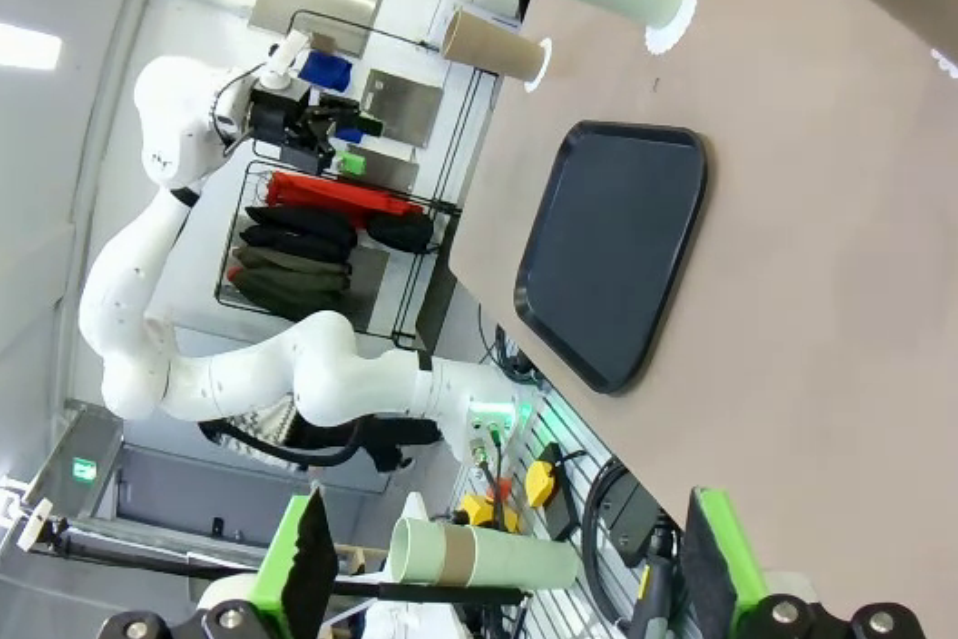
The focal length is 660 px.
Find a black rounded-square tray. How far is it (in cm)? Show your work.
Location: (610, 242)
Opposite edges: (568, 362), (649, 125)
Apparent size = √((649 - 568)² + (362 - 125)²) = 250 px
Real size ≈ 26.6 cm
Depth = focal length × real size / apparent size = 660 × 26.6 / 250 = 70.2 cm
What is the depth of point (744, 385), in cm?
45.5
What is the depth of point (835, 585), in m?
0.34
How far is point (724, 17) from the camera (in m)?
0.56
